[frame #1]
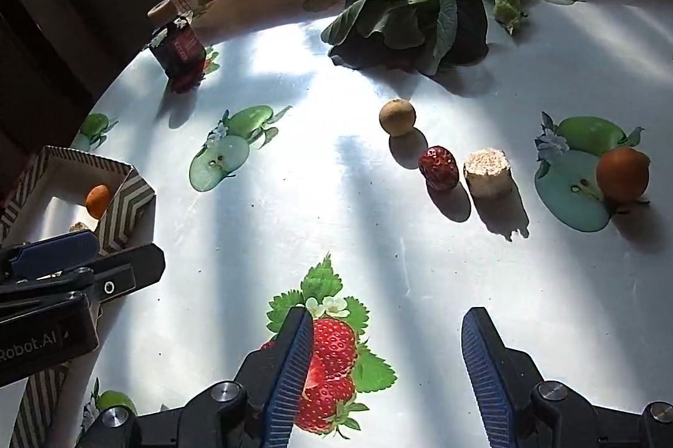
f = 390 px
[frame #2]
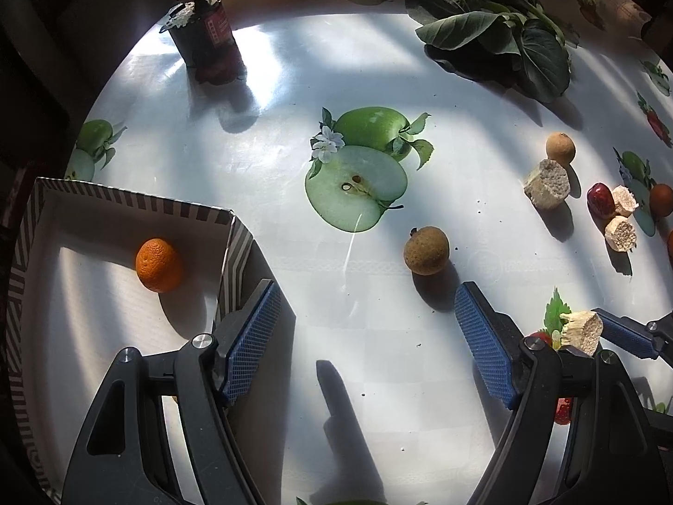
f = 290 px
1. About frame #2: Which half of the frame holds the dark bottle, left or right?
left
